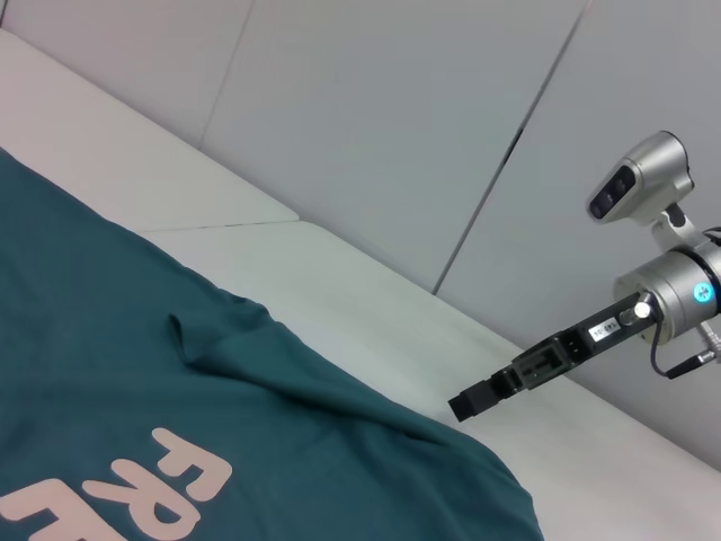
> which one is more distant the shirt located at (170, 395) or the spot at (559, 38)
It's the spot at (559, 38).
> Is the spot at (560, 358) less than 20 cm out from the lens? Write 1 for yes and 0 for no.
0
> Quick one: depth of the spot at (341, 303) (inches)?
Maybe 26.1 in.
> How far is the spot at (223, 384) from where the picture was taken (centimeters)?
That's 41.6 cm.
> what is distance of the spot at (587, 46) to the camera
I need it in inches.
I'd say 28.7 in.
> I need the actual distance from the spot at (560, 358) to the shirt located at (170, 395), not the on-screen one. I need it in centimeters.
approx 25.8 cm
